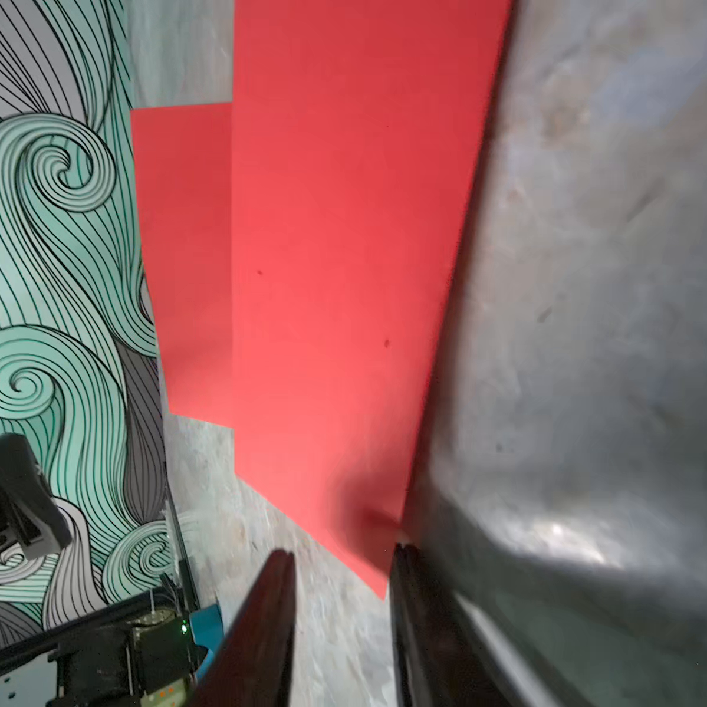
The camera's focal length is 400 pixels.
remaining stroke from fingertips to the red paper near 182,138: 8.9cm
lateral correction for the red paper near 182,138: left
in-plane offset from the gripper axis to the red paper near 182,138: left by 5.4cm, then up by 8.7cm
